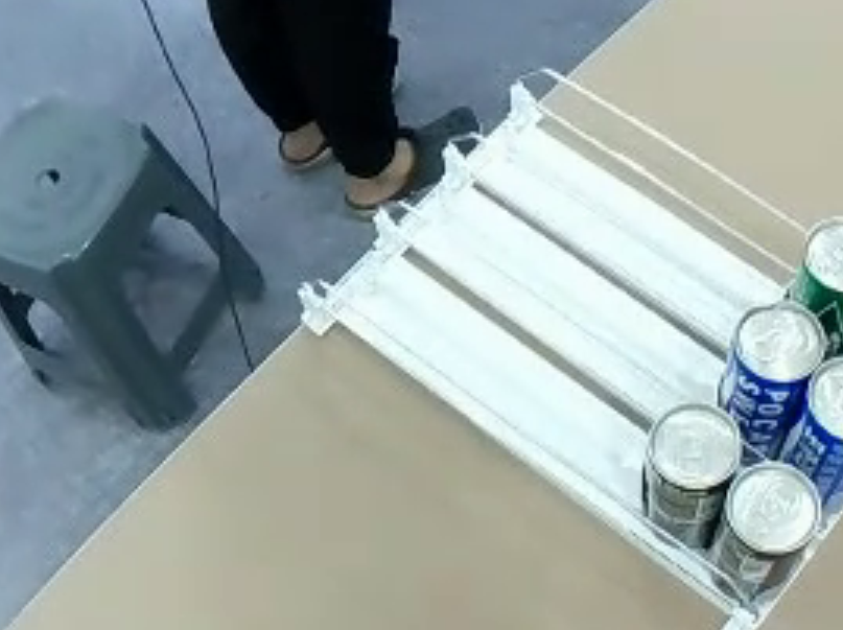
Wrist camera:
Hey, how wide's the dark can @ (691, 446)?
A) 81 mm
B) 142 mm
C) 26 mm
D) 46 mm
D
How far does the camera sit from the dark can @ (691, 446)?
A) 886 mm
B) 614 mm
B
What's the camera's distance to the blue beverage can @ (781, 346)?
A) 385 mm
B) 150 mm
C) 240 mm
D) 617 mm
D
